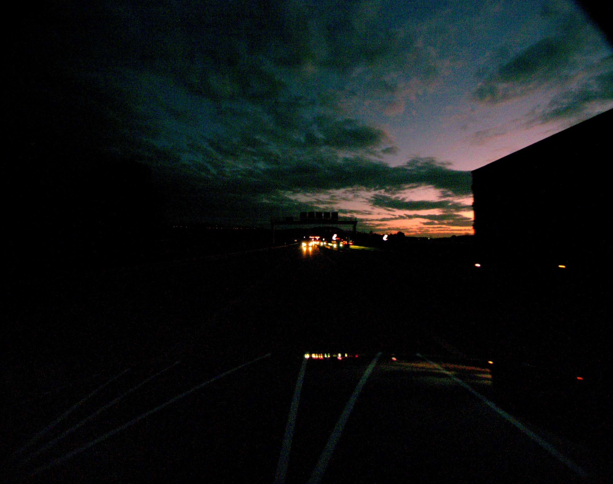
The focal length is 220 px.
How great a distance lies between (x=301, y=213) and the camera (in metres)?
53.0

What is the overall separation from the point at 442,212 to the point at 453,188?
3.57ft

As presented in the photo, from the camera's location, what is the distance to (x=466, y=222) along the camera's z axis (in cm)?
798

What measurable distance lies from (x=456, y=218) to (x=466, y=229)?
0.72 m

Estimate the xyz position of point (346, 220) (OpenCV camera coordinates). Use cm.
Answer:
(940, -568, 5214)

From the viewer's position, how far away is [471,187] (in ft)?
25.2

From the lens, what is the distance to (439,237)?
959 centimetres

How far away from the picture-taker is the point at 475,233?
7596 millimetres

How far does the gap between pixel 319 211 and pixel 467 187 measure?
4601 centimetres

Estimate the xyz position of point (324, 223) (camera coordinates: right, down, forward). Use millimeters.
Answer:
(4059, -5085, 52923)

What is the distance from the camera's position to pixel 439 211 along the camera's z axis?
9516mm

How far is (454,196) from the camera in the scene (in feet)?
28.3

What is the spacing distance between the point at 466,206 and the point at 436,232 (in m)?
2.04

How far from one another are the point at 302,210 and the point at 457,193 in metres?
43.7

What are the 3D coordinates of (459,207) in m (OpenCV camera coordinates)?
(5.87, -1.42, 8.33)

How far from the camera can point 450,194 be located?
8.75m

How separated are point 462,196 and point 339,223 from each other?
4495 centimetres

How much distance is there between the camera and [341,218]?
52113 mm
